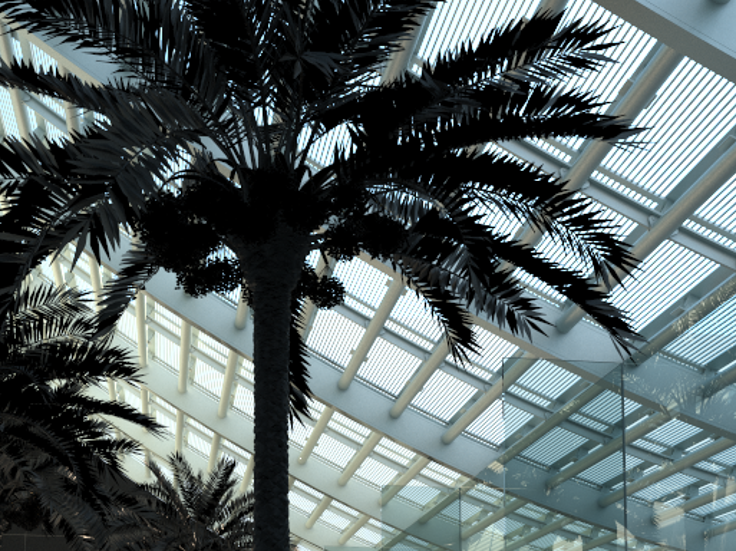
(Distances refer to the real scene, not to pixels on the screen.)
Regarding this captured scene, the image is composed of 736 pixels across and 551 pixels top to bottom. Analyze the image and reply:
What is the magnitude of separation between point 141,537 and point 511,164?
19235mm

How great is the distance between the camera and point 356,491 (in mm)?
26214

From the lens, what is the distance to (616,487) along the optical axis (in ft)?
16.5

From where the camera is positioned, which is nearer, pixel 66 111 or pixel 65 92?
pixel 65 92

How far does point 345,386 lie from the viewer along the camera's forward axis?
66.8ft

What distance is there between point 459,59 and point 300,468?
18.8m

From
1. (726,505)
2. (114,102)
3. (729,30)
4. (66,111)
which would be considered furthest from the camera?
(66,111)

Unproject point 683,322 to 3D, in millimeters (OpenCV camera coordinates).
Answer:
(1145, 168, 4619)

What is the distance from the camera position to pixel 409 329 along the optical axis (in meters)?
18.0

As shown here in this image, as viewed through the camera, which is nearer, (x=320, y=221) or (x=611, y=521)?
(x=611, y=521)

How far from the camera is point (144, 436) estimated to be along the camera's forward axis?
105 ft

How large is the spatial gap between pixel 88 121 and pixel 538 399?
14.1 meters

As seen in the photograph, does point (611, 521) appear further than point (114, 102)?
No

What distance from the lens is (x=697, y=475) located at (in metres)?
4.35

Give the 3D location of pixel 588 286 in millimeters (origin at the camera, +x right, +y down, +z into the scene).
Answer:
(1554, 82, 9023)

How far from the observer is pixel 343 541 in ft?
103

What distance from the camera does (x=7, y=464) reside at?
51.4 feet

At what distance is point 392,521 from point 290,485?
69.4ft

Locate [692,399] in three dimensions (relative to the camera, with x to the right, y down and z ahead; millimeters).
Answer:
(1154, 432, 4466)

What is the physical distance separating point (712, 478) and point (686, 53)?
5.68m

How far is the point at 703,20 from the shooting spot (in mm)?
9224

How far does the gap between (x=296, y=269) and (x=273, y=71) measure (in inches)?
50.0

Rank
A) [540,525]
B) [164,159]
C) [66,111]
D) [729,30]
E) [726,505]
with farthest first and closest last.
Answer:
[66,111]
[729,30]
[164,159]
[540,525]
[726,505]
